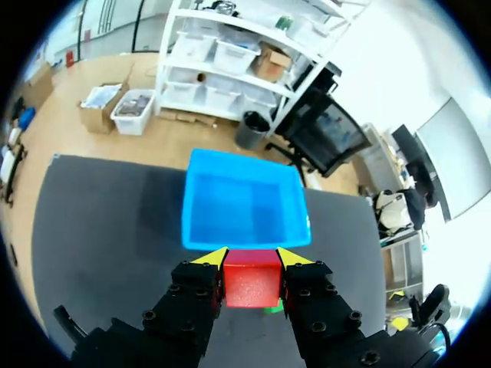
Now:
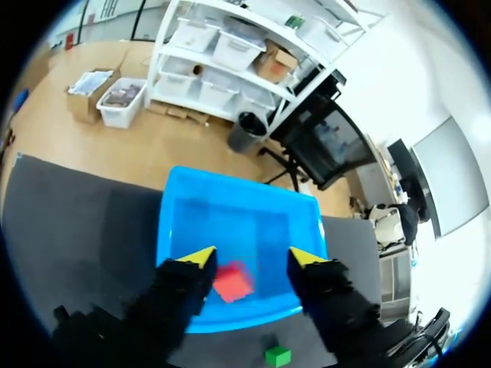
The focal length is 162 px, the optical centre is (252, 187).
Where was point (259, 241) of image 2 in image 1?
[257, 203]
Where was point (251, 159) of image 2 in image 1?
[258, 154]
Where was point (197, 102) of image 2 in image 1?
[204, 106]
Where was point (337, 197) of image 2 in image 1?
[345, 186]
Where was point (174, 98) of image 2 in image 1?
[182, 104]
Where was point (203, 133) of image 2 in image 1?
[212, 134]
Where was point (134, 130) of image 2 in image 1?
[148, 136]
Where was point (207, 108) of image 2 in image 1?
[213, 111]
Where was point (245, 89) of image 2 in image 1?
[246, 90]
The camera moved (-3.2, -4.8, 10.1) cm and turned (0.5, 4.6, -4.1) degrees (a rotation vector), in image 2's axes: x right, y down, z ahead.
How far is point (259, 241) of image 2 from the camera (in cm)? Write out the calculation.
In image 1: (257, 203)
Lens distortion: small
With the camera's turn undone = (257, 203) rotated by (-0.5, -4.6, 4.1) degrees = (243, 204)
Disparity in y = 204 - 241 = -37 px
Pixels from centre = 204 - 187 = 17 px
Depth = (focal length · move down - pixels from centre · move ahead) / disparity = (162 · (-4.8) - 17 · 10.1) / (-37) = (-777.6 - 171.7) / (-37) = -949.3 / (-37) = 25.7 cm
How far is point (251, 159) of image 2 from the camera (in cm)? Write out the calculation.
In image 1: (258, 154)
Lens distortion: small
With the camera's turn undone = (258, 154) rotated by (-0.5, -4.6, 4.1) degrees = (247, 156)
Disparity in x = 247 - 251 = -4 px, too small to triangulate
Depth by eye ≈ 137.1 cm
